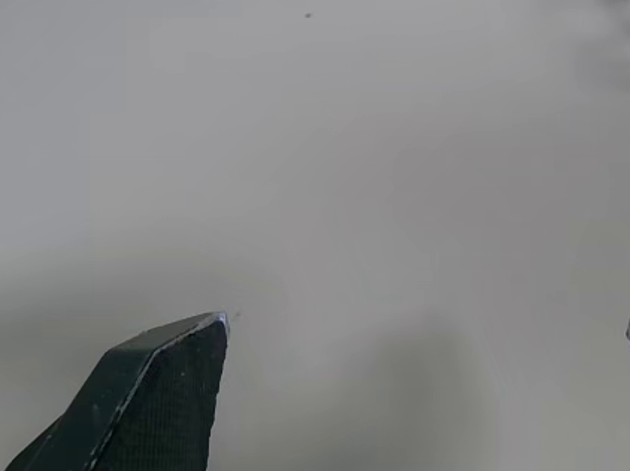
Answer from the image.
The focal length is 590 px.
Am I right that pixel column 432, row 430 is closer to the camera than pixel column 88, row 389, or not?
nope
Am I right that pixel column 602, row 38 is closer to the camera than pixel column 172, row 406, or not?
nope
Am I right that pixel column 67, row 462 is closer to the camera than pixel column 193, row 388, or not?
yep
Depth to pixel column 179, row 444, please.
roughly 3.1 inches
Based on this photo, what's the distance between pixel column 172, row 406 and pixel column 67, row 462?
roughly 0.7 inches
